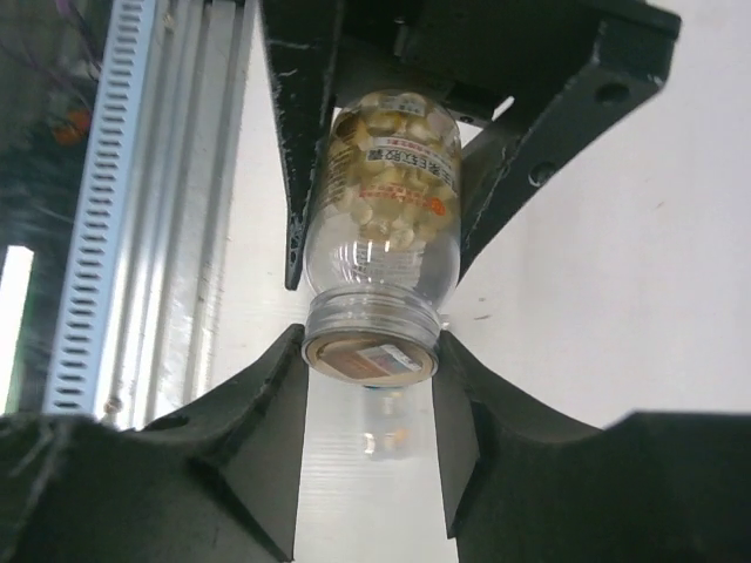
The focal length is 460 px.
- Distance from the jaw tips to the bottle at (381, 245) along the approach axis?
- 9 mm.
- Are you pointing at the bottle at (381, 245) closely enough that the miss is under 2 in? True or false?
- True.
